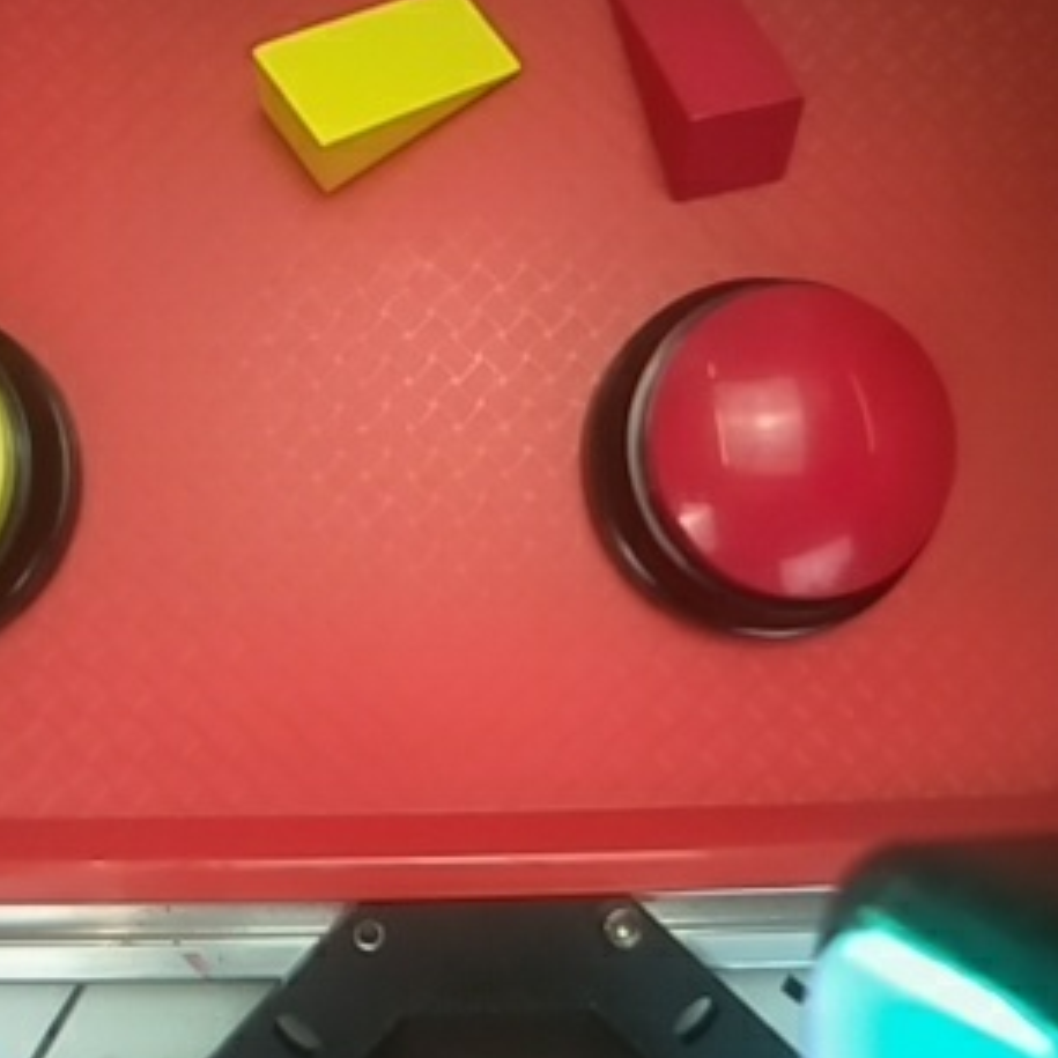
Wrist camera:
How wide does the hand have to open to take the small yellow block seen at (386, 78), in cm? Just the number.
3.4
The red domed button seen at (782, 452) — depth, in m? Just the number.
0.255
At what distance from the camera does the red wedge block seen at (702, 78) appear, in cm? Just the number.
27.2
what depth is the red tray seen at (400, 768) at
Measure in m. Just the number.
0.283
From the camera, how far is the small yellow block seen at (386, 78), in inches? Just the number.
10.7
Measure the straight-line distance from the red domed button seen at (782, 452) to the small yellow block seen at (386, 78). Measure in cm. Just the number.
12.9
